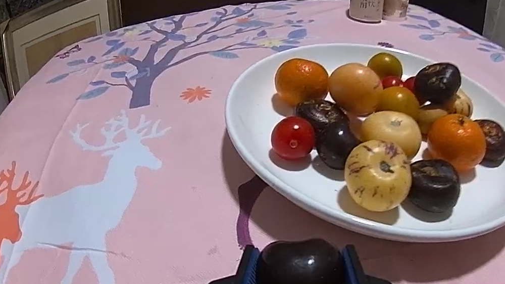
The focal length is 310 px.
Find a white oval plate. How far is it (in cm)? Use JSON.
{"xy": [495, 195], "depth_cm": 19.9}
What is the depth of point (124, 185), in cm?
20.8
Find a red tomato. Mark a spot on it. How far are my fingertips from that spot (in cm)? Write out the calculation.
Where the fingertips would meet: at (297, 259), depth ~ 13.1 cm
Red tomato: at (293, 136), depth ~ 20.2 cm
Forward = object depth - fingertip depth = 20.2 - 13.1 = 7.1 cm
Right of the fingertips ~ -0.3 cm
Down from the fingertips ~ -6.2 cm
Straight-line distance = sqrt(forward**2 + right**2 + down**2) = sqrt(7.1**2 + (-0.3)**2 + (-6.2)**2) = 9.4 cm
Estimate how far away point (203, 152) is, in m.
0.24
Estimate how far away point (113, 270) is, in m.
0.16
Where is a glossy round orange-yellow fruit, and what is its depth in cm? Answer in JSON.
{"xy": [455, 138], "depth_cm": 19.8}
